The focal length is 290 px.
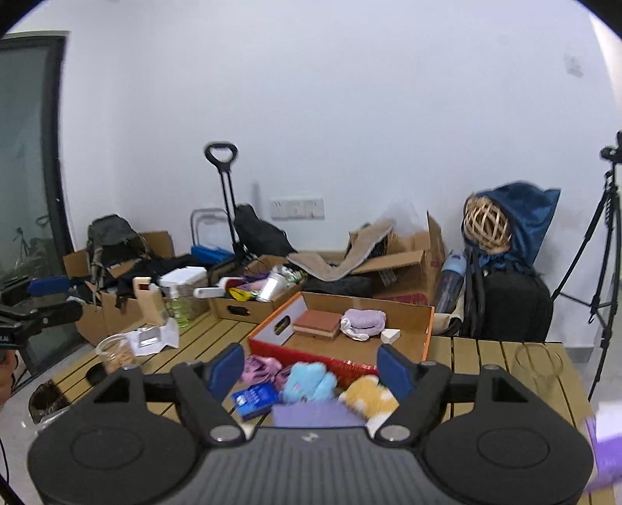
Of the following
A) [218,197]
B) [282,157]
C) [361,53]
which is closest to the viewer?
[361,53]

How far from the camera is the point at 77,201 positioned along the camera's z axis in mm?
1402

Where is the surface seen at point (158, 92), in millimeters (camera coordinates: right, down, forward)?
(-891, -1101, 1246)

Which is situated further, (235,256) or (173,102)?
(173,102)

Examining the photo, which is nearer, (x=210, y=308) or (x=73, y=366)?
(x=73, y=366)

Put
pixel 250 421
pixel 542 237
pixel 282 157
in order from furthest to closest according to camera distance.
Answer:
pixel 282 157 > pixel 542 237 > pixel 250 421

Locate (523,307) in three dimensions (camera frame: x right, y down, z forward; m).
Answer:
(0.600, 0.075, 0.659)

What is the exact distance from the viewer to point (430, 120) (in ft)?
2.95

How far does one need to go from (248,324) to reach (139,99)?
164.7 centimetres

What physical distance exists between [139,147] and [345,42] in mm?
1329

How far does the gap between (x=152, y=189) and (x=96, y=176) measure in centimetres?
52.9

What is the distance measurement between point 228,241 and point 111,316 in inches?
27.24

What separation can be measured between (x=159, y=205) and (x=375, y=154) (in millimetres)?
1256

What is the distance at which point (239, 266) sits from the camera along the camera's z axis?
3.453 ft

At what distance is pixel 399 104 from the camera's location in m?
0.92

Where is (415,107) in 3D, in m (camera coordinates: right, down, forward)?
(0.391, -0.656, 0.901)

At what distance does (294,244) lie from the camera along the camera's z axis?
1.32 meters

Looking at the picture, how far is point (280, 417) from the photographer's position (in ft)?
1.26

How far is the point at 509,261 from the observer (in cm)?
78.2

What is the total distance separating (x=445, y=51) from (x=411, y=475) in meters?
1.26

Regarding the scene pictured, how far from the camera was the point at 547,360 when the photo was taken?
43.6 centimetres

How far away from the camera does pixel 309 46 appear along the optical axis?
36.65 inches

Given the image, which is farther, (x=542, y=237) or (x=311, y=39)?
(x=311, y=39)
